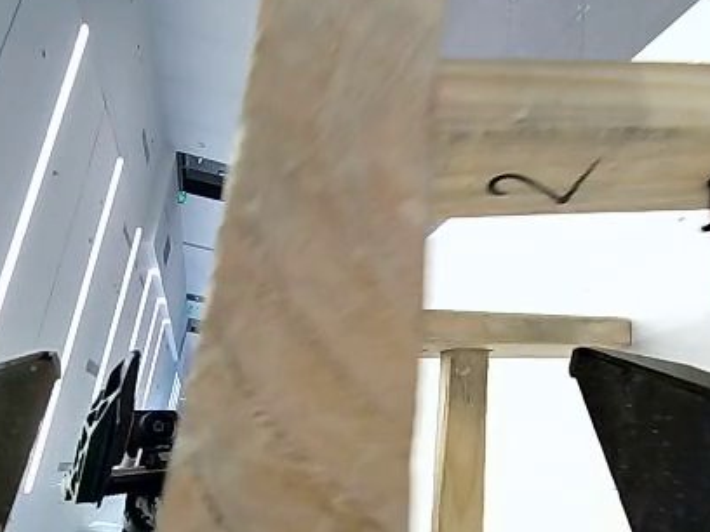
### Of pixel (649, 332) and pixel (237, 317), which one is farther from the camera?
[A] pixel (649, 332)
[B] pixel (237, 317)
A

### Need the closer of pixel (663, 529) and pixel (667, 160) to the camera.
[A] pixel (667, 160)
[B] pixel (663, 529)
B

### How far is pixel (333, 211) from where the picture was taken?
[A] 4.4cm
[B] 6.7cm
B

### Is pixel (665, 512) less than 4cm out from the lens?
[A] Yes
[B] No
B

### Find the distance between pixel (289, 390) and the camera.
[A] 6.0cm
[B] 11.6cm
A

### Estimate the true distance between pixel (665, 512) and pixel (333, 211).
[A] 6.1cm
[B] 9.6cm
A

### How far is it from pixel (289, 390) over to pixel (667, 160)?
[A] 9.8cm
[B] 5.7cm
A

